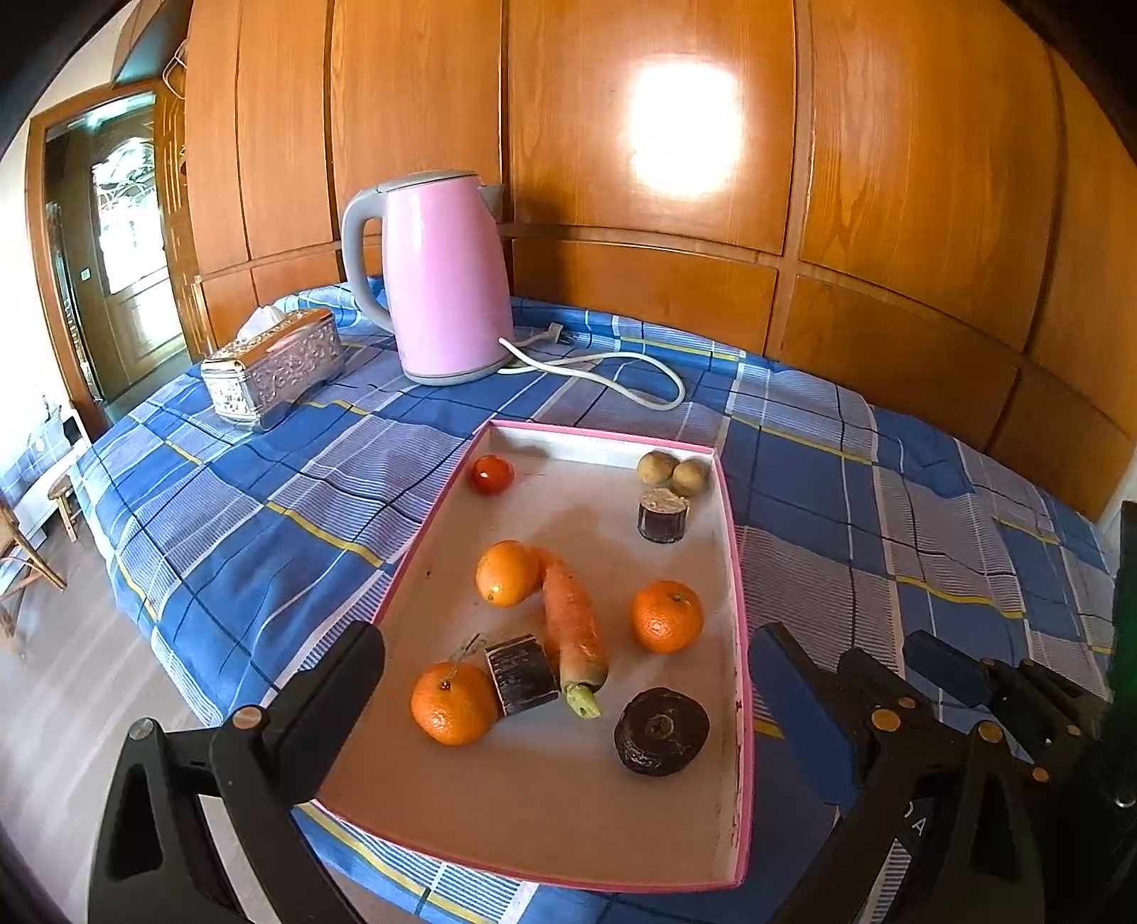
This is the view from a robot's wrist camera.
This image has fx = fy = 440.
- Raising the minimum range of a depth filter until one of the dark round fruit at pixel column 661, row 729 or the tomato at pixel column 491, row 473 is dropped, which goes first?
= the dark round fruit
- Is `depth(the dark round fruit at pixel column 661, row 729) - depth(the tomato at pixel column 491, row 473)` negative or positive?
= negative
